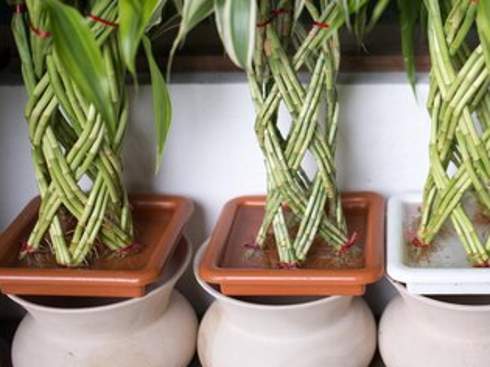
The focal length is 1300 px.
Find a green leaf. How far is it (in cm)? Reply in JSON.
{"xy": [159, 104], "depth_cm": 127.6}
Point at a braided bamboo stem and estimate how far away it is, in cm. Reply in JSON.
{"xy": [470, 136], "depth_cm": 130.4}
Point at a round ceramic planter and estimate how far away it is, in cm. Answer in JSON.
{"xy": [106, 344], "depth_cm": 139.1}
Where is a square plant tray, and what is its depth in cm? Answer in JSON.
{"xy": [100, 269], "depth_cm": 133.8}
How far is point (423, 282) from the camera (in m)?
1.321
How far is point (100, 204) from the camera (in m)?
1.335
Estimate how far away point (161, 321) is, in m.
1.429
